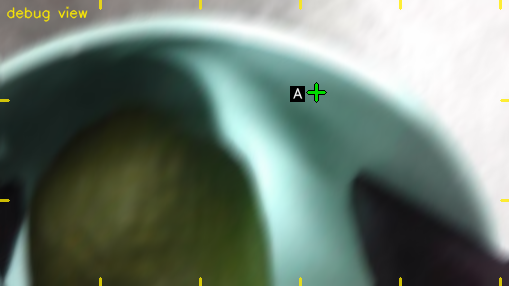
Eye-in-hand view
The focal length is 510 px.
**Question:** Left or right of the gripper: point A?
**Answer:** Right

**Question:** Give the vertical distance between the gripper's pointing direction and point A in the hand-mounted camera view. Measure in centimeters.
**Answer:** Up by 2.2 cm

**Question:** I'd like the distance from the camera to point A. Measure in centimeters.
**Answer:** Approx. 12.5 cm

